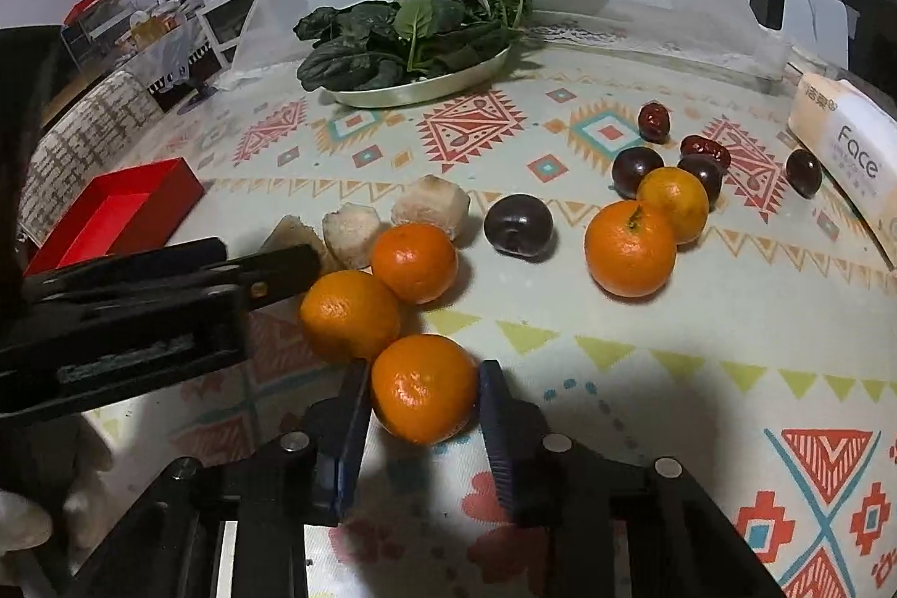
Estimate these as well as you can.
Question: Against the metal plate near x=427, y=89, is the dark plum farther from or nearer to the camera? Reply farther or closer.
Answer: closer

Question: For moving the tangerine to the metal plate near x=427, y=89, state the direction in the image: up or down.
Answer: up

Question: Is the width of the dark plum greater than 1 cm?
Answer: Yes.

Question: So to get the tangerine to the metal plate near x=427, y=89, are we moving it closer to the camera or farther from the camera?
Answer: farther

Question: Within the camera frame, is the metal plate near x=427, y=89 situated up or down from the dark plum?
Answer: up

